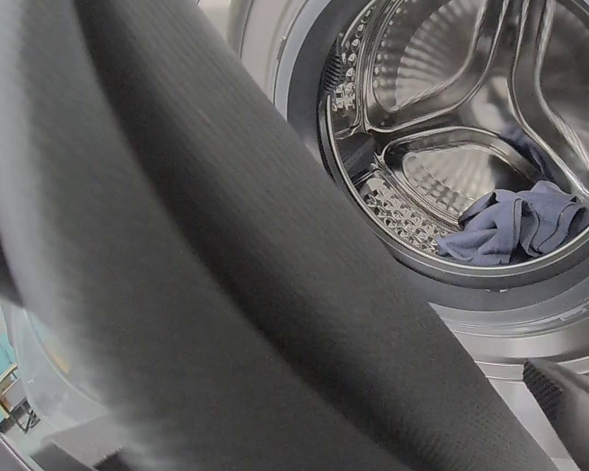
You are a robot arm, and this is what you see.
Comparing the drum at <473, 84> and the navy garment at <516, 219>, the more distant object is the drum.
The range from the camera to the spot at pixel <440, 86> is 37.5 centimetres.
As the crow flies, the drum at <473, 84> to the spot at pixel <440, 86> is 6.1 centimetres.
The distance from the navy garment at <516, 219> to the spot at pixel <489, 32> is 28.5 centimetres.
